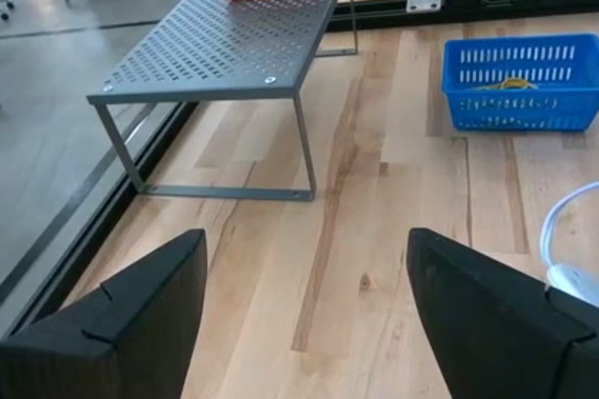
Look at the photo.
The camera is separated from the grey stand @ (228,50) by 46.6 cm.
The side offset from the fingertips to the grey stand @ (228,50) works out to 5.2 cm to the left.
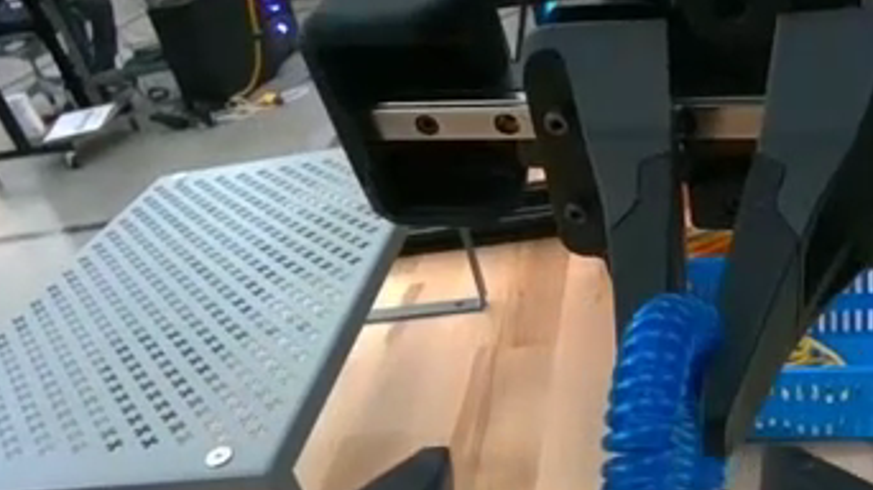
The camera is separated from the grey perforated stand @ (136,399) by 35.0 cm.
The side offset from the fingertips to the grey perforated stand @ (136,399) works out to 18.2 cm to the left.
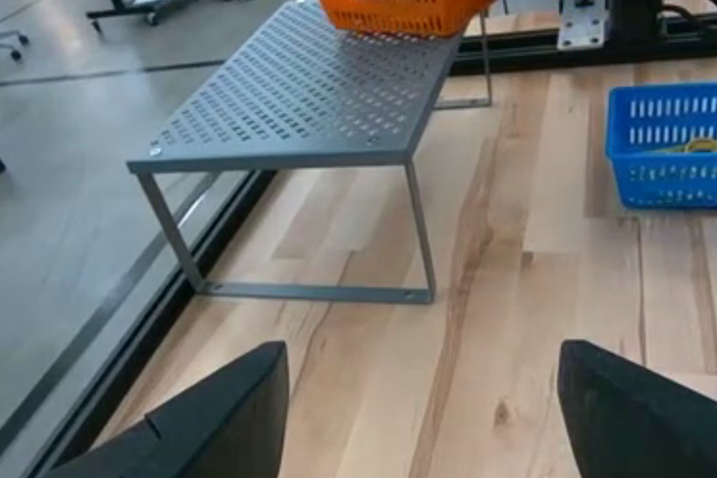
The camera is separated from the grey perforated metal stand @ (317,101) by 46.7 cm.
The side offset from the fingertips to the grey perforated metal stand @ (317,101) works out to 5.2 cm to the left.
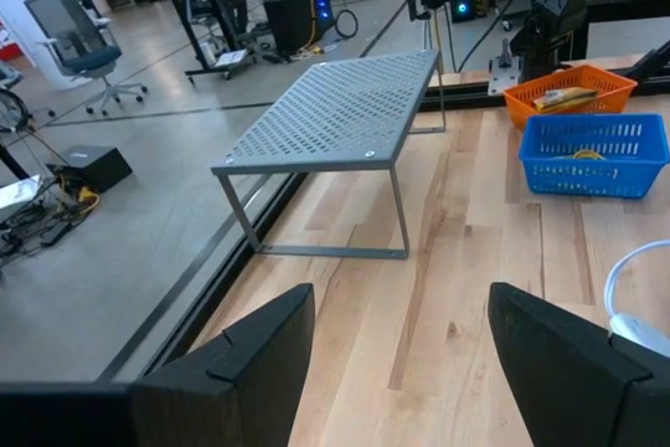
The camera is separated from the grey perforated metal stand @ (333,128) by 46.6 cm.
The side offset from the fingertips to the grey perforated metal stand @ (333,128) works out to 5.2 cm to the left.
